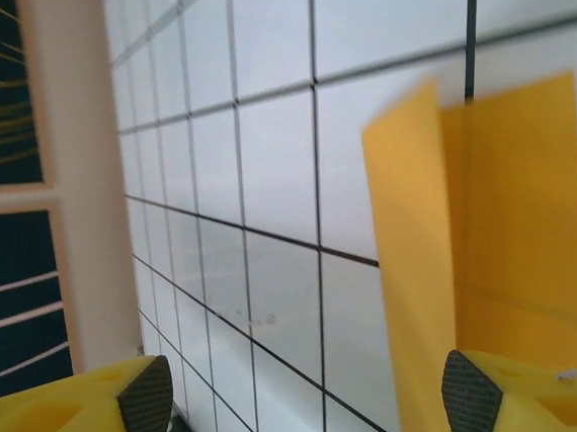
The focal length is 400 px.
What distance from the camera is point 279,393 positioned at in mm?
321

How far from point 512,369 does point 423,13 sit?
0.153 m

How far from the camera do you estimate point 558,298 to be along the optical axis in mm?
141

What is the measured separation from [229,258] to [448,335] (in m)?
0.226

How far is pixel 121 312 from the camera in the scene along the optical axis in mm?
724

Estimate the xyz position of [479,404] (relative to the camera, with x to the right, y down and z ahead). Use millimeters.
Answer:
(36, 36, 74)

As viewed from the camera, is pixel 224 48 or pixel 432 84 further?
pixel 224 48

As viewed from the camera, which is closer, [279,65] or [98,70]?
[279,65]

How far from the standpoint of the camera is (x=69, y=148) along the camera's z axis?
65.6cm

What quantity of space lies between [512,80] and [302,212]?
0.148 metres

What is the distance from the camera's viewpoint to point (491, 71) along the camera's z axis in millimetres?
151

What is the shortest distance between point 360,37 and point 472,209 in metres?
0.104

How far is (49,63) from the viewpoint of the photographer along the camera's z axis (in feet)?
2.066

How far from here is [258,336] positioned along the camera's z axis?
0.339 meters

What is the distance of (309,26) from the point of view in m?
0.235

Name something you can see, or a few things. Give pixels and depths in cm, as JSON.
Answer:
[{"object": "paper", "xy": [521, 212], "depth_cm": 14.8}]

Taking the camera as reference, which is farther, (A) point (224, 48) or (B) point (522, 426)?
(A) point (224, 48)

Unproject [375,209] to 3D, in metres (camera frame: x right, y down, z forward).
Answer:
(0.046, -0.003, 0.210)
